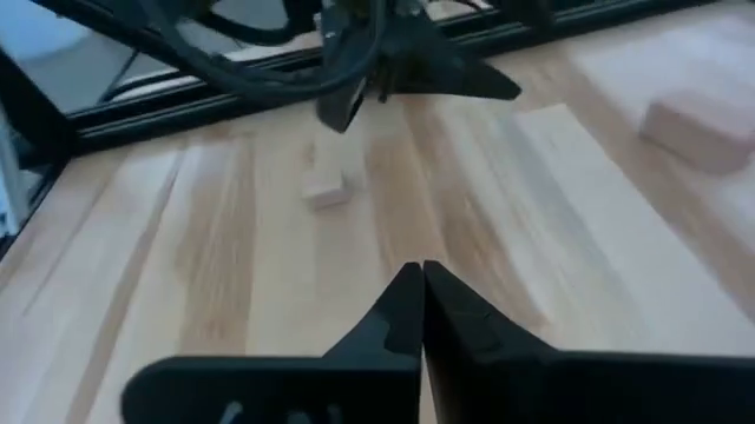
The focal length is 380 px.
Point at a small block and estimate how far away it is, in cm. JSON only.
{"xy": [326, 192], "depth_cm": 29.2}
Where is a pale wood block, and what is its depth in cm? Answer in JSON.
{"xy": [693, 123], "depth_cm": 25.2}
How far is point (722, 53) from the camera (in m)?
0.33
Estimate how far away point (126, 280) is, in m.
0.29
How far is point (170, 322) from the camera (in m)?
0.26
